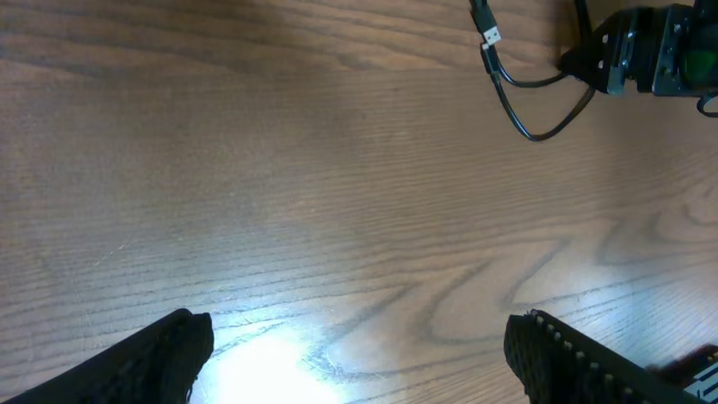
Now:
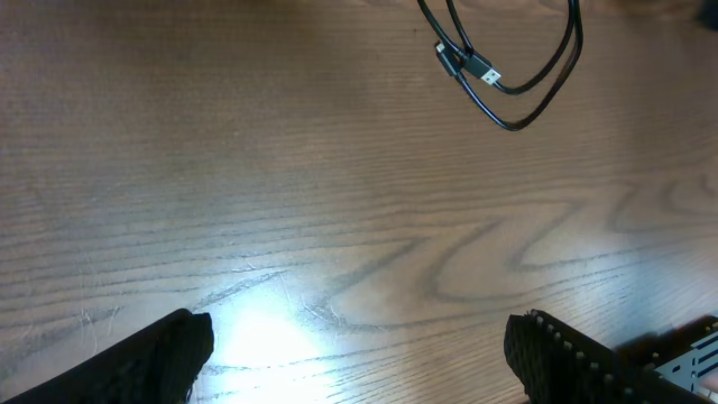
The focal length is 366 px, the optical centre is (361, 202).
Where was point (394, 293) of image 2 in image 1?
[389, 339]
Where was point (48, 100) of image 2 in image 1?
[57, 173]
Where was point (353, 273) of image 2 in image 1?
[348, 321]
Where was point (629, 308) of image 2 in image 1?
[627, 340]
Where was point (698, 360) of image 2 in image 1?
[702, 393]
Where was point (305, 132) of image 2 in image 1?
[297, 189]
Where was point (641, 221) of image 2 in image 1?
[629, 253]
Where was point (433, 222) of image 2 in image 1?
[424, 267]
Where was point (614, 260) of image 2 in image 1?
[606, 294]
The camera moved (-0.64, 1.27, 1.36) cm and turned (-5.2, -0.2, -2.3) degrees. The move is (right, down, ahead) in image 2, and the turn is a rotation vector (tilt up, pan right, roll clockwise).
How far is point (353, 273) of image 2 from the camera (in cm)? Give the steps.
Match in image 1: (348, 321)
Lens distortion: small
Corrected for the turn = (348, 321) rotated by (5.2, 0.2, 2.3) degrees = (346, 285)
Shift in y = 285 − 273 = 12 px
Pixels from centre = 285 − 202 = 83 px
Depth = (focal length × move down − pixels from centre × move ahead) / shift = (366 × 1.27 − 83 × 1.36) / 12 = (464.82 − 112.88) / 12 = 351.94 / 12 = 29.3 cm
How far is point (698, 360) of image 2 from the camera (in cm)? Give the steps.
Match in image 1: (702, 393)
Lens distortion: small
Corrected for the turn = (702, 393) rotated by (5.2, 0.2, 2.3) degrees = (683, 366)
Shift in x = 683 − 698 = -15 px
Pixels from centre = 683 − 361 = 322 px
Depth = (focal length × move right − pixels from centre × move ahead) / shift = (366 × (-0.64) − 322 × 1.36) / (-15) = (-234.24 − 437.92) / (-15) = -672.16 / (-15) = 44.8 cm
